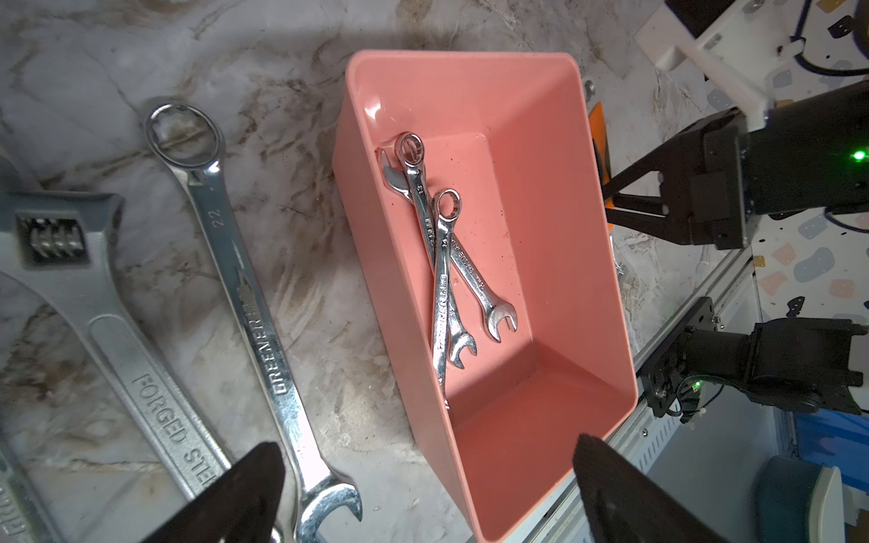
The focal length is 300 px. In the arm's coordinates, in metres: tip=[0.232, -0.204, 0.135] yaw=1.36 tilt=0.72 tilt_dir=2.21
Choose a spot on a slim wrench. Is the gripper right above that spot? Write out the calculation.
Slim wrench: at (408, 144)
Where the gripper would land: (336, 370)
Gap right in the image ≈ 0.045 m
Gap up in the image ≈ 0.146 m
Image right, in the arm's axes = (cos(yaw), sin(yaw)) = (cos(1.36), sin(1.36)) = (0.209, 0.978)
Image up, in the arm's axes = (-sin(yaw), cos(yaw)) = (-0.978, 0.209)
Move = gap right * image right + gap up * image up = 0.045 * (0.209, 0.978) + 0.146 * (-0.978, 0.209) = (-0.133, 0.075) m
New position = tip + move = (0.232, -0.204) + (-0.133, 0.075) = (0.099, -0.129) m
Length of the move = sqrt((-0.133)^2 + 0.075^2) = 0.153 m
Lined up (within 0.02 m)? 0.153 >= 0.02, so no
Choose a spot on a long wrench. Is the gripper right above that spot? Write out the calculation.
Long wrench: at (68, 253)
Where the gripper would land: (336, 370)
Gap right in the image ≈ -0.119 m
Gap up in the image ≈ 0.065 m
Image right, in the arm's axes = (cos(yaw), sin(yaw)) = (cos(1.36), sin(1.36)) = (0.209, 0.978)
Image up, in the arm's axes = (-sin(yaw), cos(yaw)) = (-0.978, 0.209)
Move = gap right * image right + gap up * image up = -0.119 * (0.209, 0.978) + 0.065 * (-0.978, 0.209) = (-0.088, -0.103) m
New position = tip + move = (0.232, -0.204) + (-0.088, -0.103) = (0.144, -0.307) m
Length of the move = sqrt((-0.088)^2 + (-0.103)^2) = 0.135 m
Lined up (within 0.02 m)? 0.135 >= 0.02, so no
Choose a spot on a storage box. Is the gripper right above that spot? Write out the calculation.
Storage box: at (493, 110)
Where the gripper would land: (336, 370)
Gap right in the image ≈ 0.101 m
Gap up in the image ≈ 0.172 m
Image right, in the arm's axes = (cos(yaw), sin(yaw)) = (cos(1.36), sin(1.36)) = (0.209, 0.978)
Image up, in the arm's axes = (-sin(yaw), cos(yaw)) = (-0.978, 0.209)
Move = gap right * image right + gap up * image up = 0.101 * (0.209, 0.978) + 0.172 * (-0.978, 0.209) = (-0.147, 0.135) m
New position = tip + move = (0.232, -0.204) + (-0.147, 0.135) = (0.085, -0.069) m
Length of the move = sqrt((-0.147)^2 + 0.135^2) = 0.200 m
Lined up (within 0.02 m)? 0.200 >= 0.02, so no
